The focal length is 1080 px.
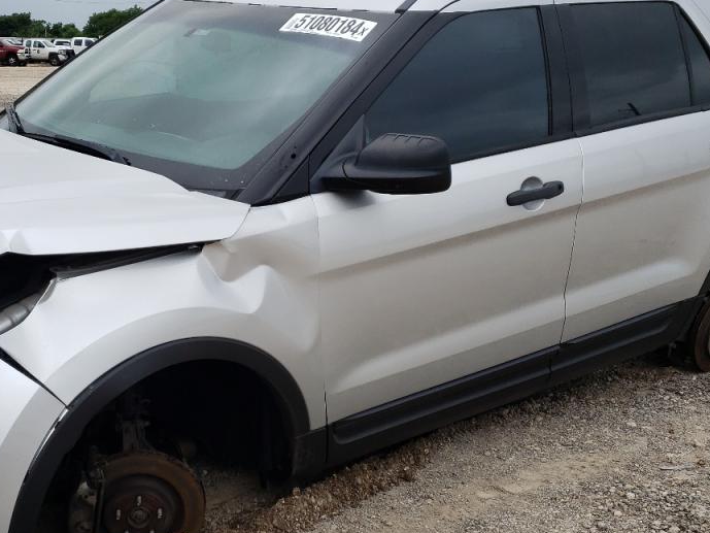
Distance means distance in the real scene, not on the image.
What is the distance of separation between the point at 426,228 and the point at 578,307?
980mm

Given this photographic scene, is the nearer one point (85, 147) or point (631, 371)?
point (85, 147)

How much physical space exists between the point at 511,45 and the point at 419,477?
1626 mm

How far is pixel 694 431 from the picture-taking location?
4.73 m

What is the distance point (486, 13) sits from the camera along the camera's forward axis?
155 inches

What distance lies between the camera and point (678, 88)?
15.3 feet

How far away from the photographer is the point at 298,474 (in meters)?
3.47

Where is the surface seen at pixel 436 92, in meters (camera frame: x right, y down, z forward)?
(0.27, -0.59, 3.72)

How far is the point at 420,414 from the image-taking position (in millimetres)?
3796

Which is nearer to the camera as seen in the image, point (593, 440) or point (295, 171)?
point (295, 171)

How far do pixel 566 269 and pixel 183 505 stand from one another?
1.74 meters

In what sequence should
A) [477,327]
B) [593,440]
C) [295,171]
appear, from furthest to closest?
[593,440], [477,327], [295,171]

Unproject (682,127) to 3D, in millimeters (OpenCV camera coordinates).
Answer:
(1335, -565, 4583)

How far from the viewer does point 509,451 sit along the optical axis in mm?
4400

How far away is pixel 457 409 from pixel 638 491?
0.80 meters

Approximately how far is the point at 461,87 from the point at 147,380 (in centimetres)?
149

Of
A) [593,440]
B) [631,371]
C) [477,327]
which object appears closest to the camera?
[477,327]

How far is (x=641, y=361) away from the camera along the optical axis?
5530mm

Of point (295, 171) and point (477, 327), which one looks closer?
point (295, 171)

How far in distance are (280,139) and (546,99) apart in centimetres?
118

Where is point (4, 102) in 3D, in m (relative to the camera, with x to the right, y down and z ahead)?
(-6.48, -3.03, 19.76)

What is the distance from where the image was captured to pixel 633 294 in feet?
14.8

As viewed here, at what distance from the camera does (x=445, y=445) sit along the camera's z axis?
4373 millimetres
